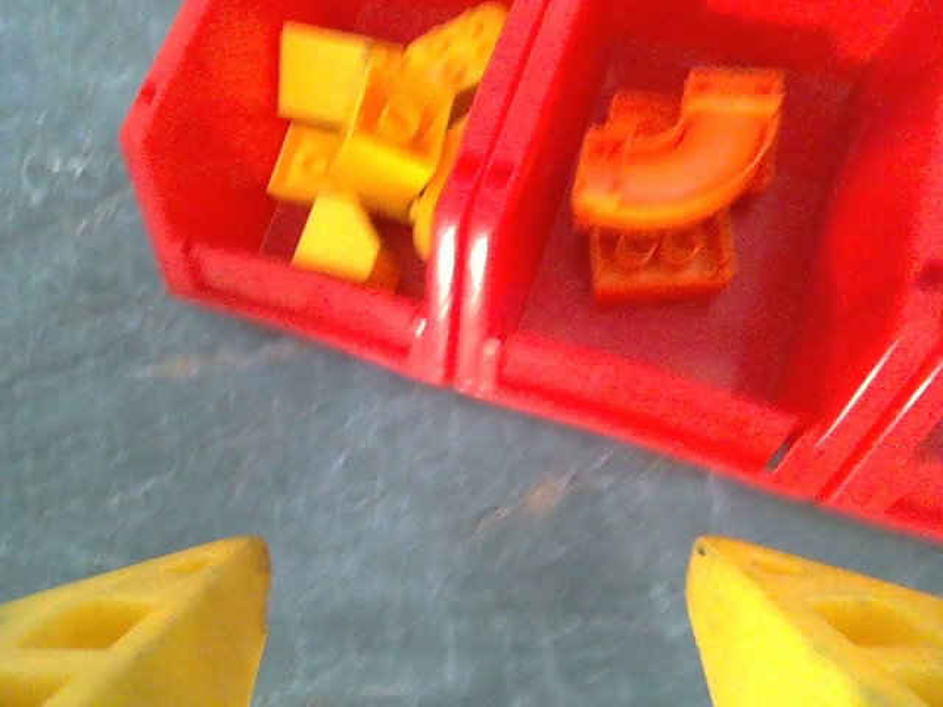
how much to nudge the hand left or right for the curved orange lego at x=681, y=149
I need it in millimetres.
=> Looks like 71 mm right.
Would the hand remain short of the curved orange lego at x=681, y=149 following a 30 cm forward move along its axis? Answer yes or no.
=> No.
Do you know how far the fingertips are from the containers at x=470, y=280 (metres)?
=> I estimate 0.095 m.
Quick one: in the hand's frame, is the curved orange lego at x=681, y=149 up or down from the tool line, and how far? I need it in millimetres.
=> Shift 48 mm up.
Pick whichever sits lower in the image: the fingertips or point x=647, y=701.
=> In the image, point x=647, y=701 appears lower than the fingertips.
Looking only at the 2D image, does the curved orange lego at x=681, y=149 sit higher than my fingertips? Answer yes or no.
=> Yes.
